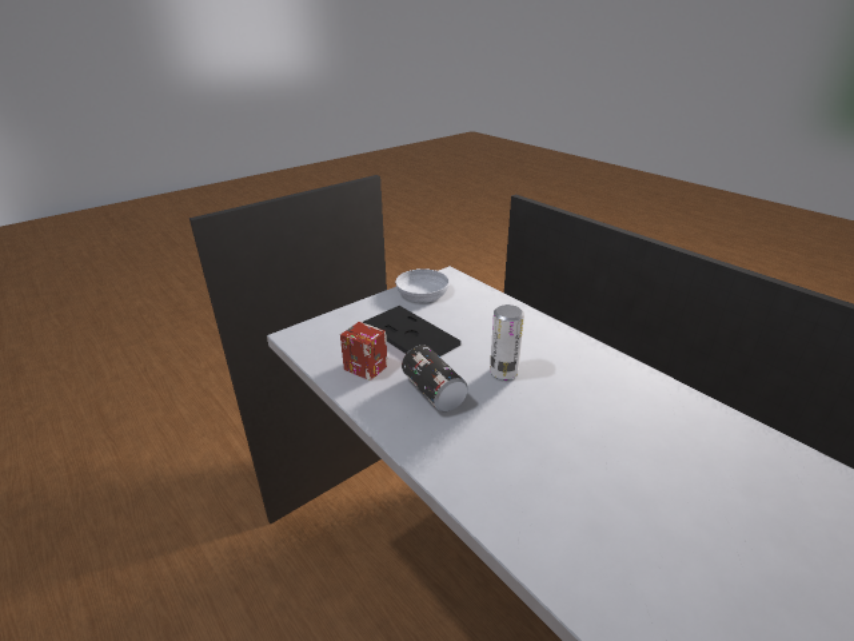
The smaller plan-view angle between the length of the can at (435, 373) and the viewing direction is 30 deg.
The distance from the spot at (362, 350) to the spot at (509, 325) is 0.262 m.
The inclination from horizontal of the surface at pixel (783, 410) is 90 deg.
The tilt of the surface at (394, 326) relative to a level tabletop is 2 deg.
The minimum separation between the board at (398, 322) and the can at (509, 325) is 0.092 m.
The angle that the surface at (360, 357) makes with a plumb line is 0 deg.
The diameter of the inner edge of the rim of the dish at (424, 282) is 0.122 m.
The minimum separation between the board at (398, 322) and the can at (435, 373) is 0.016 m.
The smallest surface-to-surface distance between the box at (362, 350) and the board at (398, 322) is 0.051 m.
